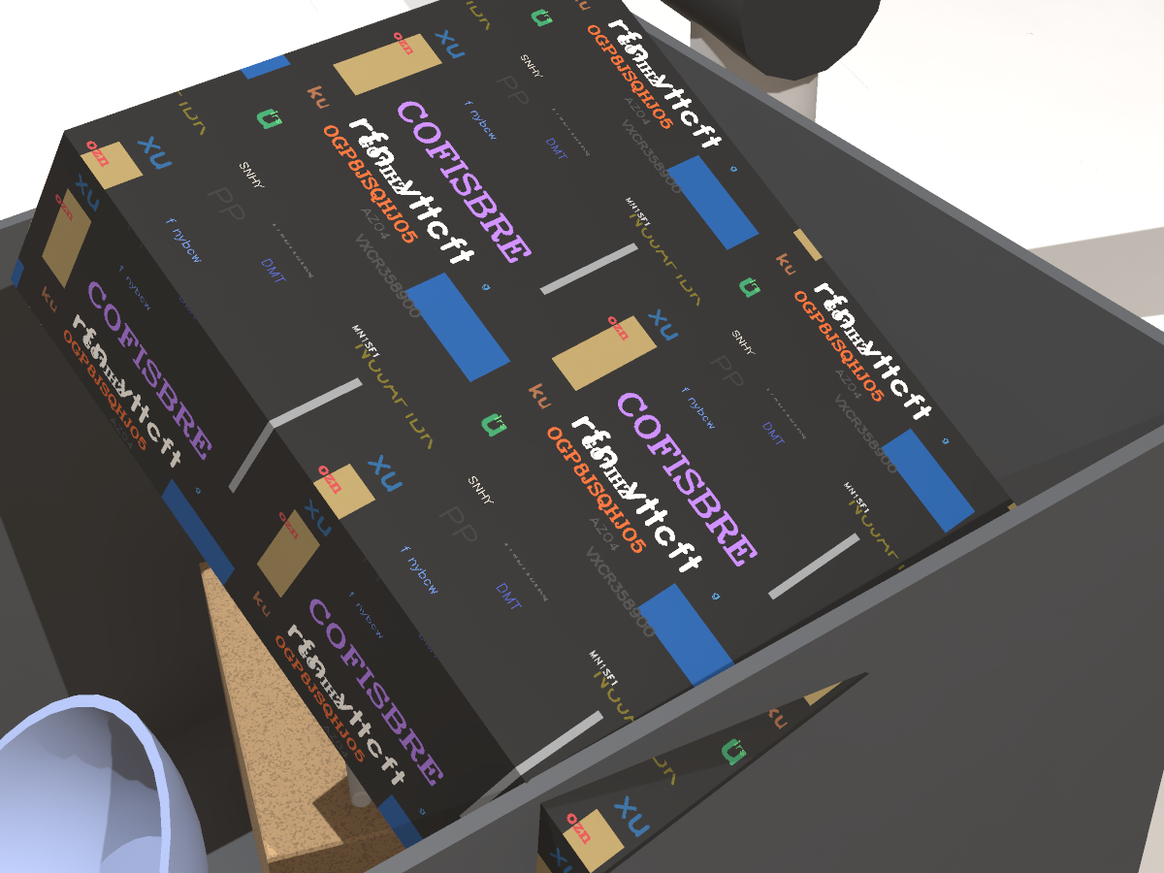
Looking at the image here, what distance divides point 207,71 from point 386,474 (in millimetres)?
715

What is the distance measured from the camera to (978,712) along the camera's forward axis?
0.476 m

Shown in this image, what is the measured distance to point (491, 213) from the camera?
0.450 m

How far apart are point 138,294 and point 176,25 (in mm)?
737

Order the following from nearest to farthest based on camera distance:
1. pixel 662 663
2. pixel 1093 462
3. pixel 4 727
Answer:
pixel 662 663 → pixel 1093 462 → pixel 4 727

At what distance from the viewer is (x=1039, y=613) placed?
1.537 feet

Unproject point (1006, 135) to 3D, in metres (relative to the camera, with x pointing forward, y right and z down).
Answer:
(1.000, 0.215, -0.153)

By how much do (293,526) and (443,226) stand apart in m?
0.079

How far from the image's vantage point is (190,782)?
671 millimetres

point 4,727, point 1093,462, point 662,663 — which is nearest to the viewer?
point 662,663

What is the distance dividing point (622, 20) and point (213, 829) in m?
0.312

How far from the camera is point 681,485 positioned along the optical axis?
0.436m

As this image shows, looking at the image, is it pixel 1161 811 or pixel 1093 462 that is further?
pixel 1161 811

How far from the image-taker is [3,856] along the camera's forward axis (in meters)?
0.487

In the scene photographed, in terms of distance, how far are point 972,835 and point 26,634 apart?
0.992 ft

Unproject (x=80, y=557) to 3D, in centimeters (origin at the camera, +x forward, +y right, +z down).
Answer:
(62.0, -15.8, 3.8)

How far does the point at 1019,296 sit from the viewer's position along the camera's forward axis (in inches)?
20.81

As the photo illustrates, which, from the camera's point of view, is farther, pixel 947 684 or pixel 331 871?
pixel 331 871

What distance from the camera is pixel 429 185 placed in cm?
44.6

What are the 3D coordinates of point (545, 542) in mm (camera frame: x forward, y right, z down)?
(413, -8, 22)

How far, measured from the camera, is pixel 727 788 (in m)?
0.423

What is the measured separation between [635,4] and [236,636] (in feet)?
2.056
